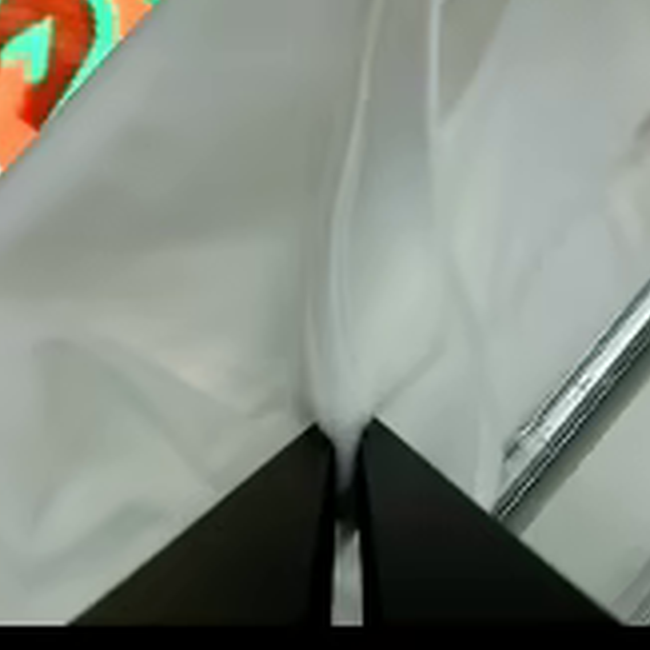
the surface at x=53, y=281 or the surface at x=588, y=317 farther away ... surface at x=588, y=317
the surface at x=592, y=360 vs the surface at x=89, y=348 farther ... surface at x=592, y=360
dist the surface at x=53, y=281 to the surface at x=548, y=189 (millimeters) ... 185
